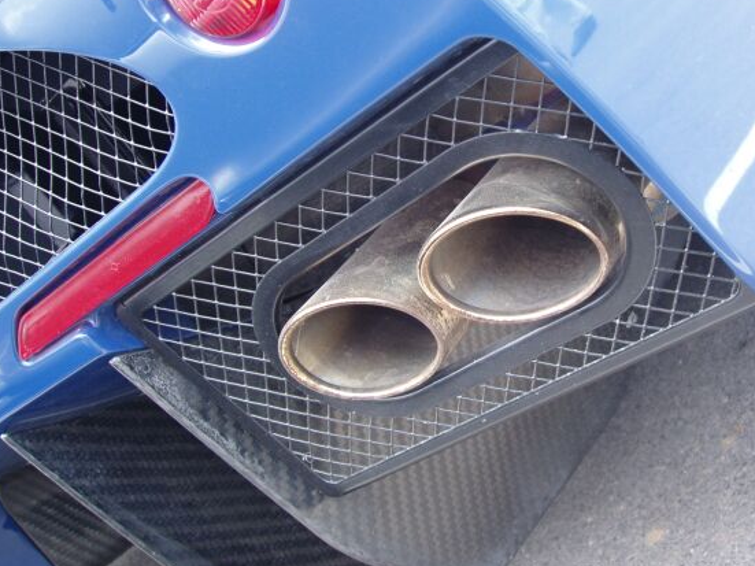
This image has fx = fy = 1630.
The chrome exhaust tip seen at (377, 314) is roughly 11 centimetres across.
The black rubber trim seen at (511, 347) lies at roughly 125 centimetres from the camera.
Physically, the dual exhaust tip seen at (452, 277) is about 27 centimetres in length.
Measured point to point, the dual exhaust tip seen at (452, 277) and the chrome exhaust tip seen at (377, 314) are 16 centimetres apart.
